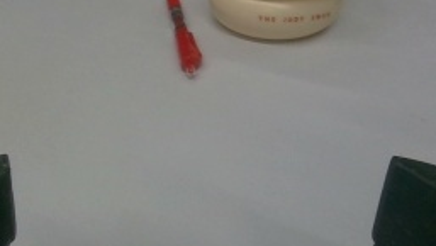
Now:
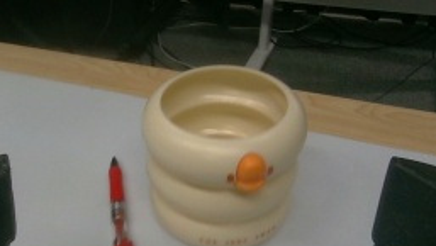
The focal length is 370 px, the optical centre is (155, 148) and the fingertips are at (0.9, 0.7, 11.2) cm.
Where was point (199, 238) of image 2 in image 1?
[258, 16]
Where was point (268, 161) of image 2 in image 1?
out of view
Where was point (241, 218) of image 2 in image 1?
out of view
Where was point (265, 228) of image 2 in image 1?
[321, 11]
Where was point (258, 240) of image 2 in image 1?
[313, 24]
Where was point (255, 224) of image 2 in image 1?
[312, 4]
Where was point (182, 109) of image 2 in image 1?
out of view
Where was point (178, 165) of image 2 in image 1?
out of view
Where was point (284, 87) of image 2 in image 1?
out of view
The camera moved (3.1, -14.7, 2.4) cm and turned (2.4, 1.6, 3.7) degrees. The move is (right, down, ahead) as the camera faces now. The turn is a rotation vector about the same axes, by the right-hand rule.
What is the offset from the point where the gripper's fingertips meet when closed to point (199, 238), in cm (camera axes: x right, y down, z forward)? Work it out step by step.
Match in image 1: (258, 16)
Lens distortion: small
Without the rotation = (258, 16) rotated by (-2.4, -1.6, -3.7) degrees = (238, 28)
Disparity in y = 28 - 238 = -210 px
Pixels from centre = 28 - 148 = -120 px
Depth = (focal length * move down - pixels from centre * move ahead) / disparity = (370 * (-14.7) - (-120) * 2.4) / (-210) = (-5439 - (-288)) / (-210) = -5151 / (-210) = 24.5 cm
Right of the camera = (x - centre x) * depth / focal length = (199 - 155) * 24.5 / 370 = 2.9 cm
Down from the camera = (y - centre y) * depth / focal length = (238 - 148) * 24.5 / 370 = 6.0 cm
Offset = (right, down, depth) - fingertips = (2.9, 6.0, 24.5) - (0.9, 0.7, 11.2) = (2.0, 5.3, 13.3) cm
Would the fingertips close on that exact spot? no
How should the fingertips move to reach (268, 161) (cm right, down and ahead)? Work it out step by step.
Match in image 1: out of view, so can't triangulate
Estimated depth: about 20.0 cm
Right of the camera = (x - centre x) * depth / focal length = (268 - 155) * 20.0 / 370 = 6.1 cm
Down from the camera = (y - centre y) * depth / focal length = (161 - 148) * 20.0 / 370 = 0.7 cm
Offset = (right, down, depth) - fingertips = (6.1, 0.7, 20.0) - (0.9, 0.7, 11.2) = (5.2, 0.0, 8.8) cm
Would the fingertips close on that exact spot? no
